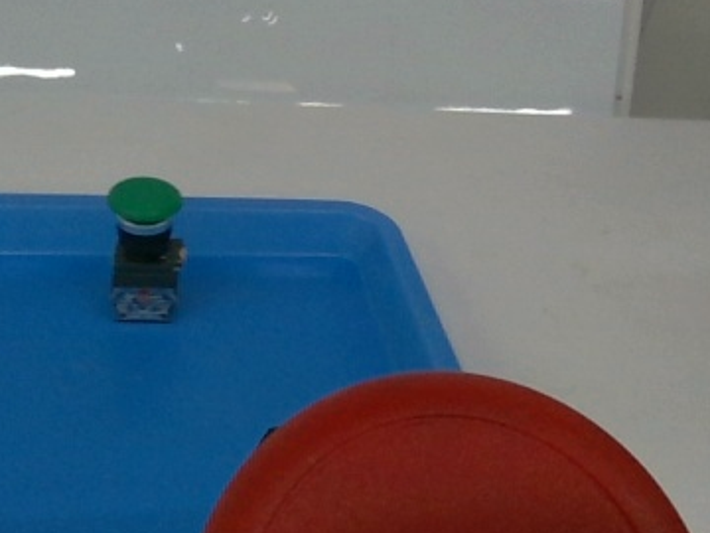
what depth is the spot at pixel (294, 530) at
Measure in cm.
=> 6.4 cm.
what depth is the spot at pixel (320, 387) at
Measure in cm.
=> 42.6 cm.
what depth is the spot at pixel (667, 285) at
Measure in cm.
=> 56.8 cm.
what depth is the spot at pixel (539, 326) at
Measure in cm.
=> 50.6 cm.
